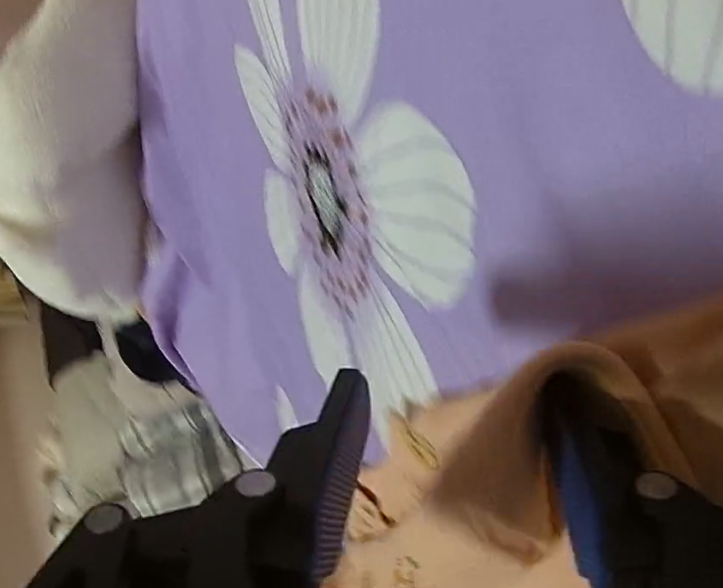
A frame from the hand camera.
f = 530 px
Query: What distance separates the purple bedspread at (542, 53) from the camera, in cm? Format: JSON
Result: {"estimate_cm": 8.8}
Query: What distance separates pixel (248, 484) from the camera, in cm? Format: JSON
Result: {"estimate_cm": 8.0}
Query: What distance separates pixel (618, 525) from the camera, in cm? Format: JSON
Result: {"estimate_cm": 6.5}
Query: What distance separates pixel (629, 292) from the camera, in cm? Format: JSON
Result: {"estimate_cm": 8.9}
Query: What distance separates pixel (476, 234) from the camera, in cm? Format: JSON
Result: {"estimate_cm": 12.7}
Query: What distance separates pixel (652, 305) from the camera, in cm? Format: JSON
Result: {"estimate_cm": 8.4}
